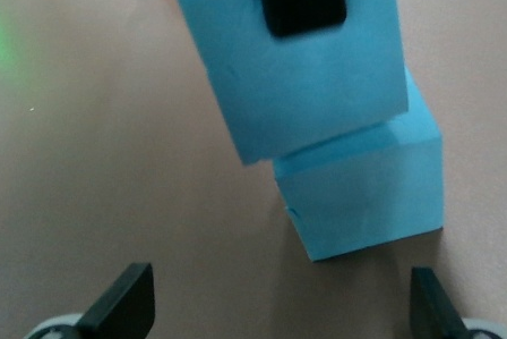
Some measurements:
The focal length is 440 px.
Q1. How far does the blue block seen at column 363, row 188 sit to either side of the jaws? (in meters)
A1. Right 0.030m

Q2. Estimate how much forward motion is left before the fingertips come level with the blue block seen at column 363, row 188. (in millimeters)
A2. 10mm

